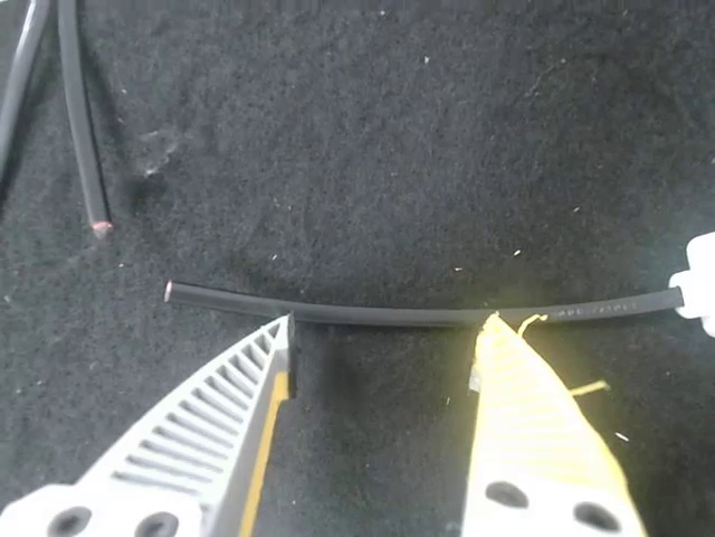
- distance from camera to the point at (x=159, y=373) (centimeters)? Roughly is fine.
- Looks like 14 cm.
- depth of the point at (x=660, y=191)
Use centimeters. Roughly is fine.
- Around 14 cm.
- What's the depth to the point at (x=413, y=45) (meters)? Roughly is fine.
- 0.14 m, roughly.
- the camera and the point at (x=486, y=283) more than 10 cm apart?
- Yes.
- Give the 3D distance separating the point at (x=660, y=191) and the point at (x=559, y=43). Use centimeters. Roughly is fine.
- Best guess: 5 cm.
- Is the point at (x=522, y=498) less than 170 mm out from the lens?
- Yes.
